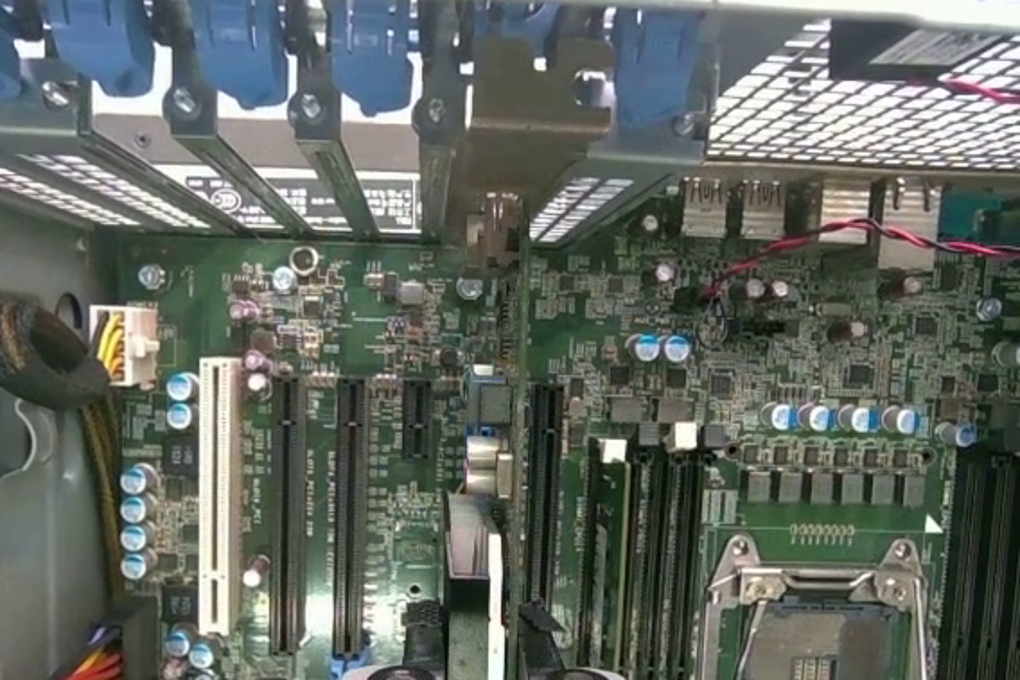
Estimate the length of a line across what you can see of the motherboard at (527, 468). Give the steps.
Physical size ≈ 27.3 cm
Opposite edges: (125, 442), (952, 496)
Size in the image = √((952 − 125)² + (496 − 442)²) = 829 px
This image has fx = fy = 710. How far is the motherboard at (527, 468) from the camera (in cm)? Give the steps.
Depth = focal length × physical size ÷ size in the image = 710 × 27.3 ÷ 829 = 23.4 cm
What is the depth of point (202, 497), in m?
0.22
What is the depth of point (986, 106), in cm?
14.1
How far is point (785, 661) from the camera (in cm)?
23.6
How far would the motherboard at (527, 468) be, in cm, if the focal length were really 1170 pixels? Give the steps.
Depth = focal length × physical size ÷ size in the image = 1170 × 27.3 ÷ 829 = 38.5 cm
